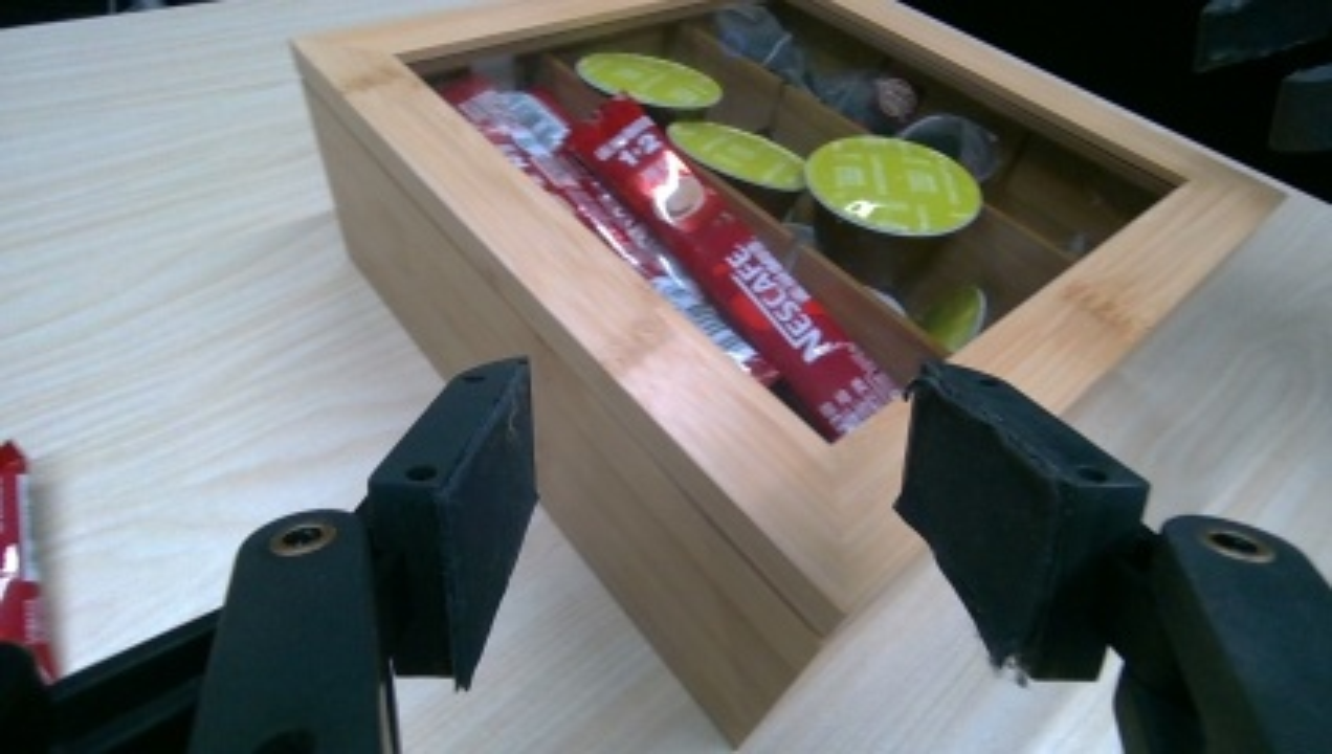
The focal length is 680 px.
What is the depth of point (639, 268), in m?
0.191
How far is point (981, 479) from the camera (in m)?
0.081
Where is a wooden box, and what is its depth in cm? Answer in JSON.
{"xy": [733, 526], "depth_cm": 12.3}
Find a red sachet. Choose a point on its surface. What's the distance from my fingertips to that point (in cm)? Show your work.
Where the fingertips would meet: pixel (724, 422), depth ≈ 11.4 cm
Red sachet: pixel (843, 387), depth ≈ 18.1 cm
Ahead = object depth − fingertip depth = 18.1 − 11.4 = 6.7 cm
Right of the fingertips ≈ 3.7 cm
Down from the fingertips ≈ -0.5 cm
Straight-line distance = √(ahead² + right² + down²) = √(6.7² + 3.7² + (-0.5)²) = 7.7 cm
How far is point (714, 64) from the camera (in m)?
0.278
